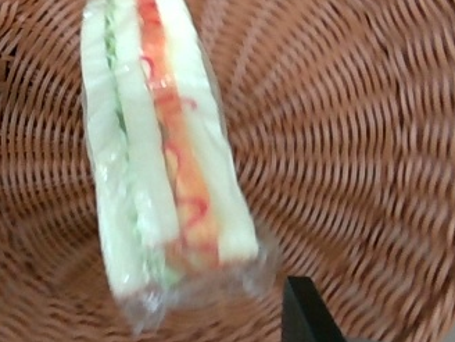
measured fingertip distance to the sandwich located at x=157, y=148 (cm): 4.7
